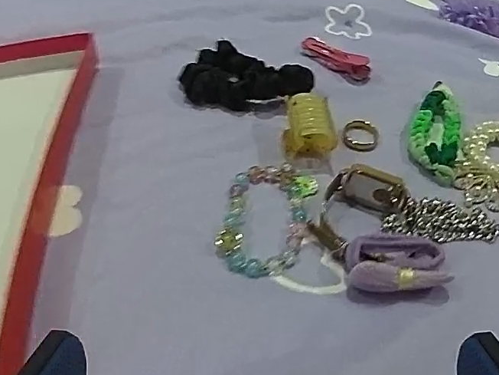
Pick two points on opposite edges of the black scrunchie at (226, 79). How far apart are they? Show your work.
True size ≈ 8.8 cm
Opposite edges: (184, 68), (312, 88)
Apparent size = sqrt((312 - 184)^2 + (88 - 68)^2) = 130 px
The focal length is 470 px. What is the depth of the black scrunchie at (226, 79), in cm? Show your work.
Distance = focal length * true size / apparent size = 470 * 8.8 / 130 = 31.8 cm
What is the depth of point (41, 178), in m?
0.220
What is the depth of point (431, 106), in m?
0.312
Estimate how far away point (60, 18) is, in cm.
37.2
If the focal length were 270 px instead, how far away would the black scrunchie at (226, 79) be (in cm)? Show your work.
Distance = focal length * true size / apparent size = 270 * 8.8 / 130 = 18.3 cm
